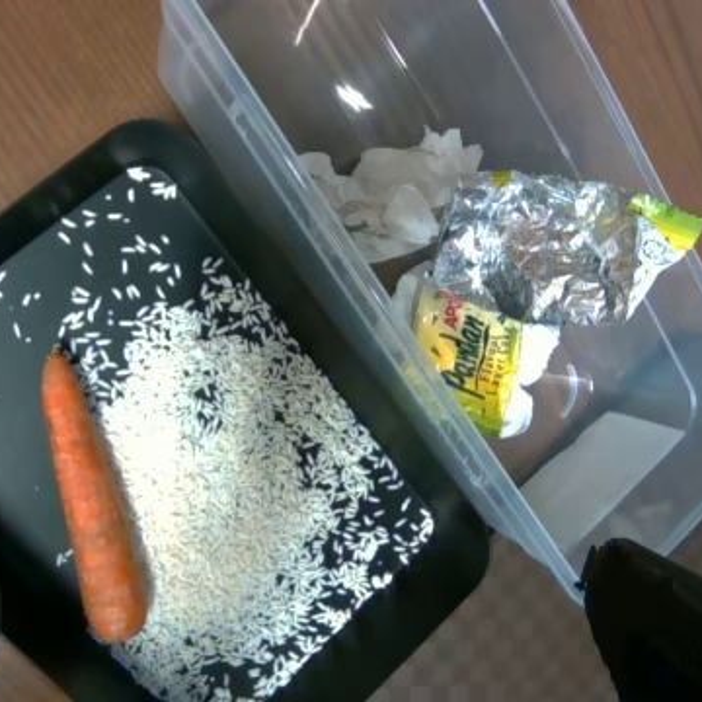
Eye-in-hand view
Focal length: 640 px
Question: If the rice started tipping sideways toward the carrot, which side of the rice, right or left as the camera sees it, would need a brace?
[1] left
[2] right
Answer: 1

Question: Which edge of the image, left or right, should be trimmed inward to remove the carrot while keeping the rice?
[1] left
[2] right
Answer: 1

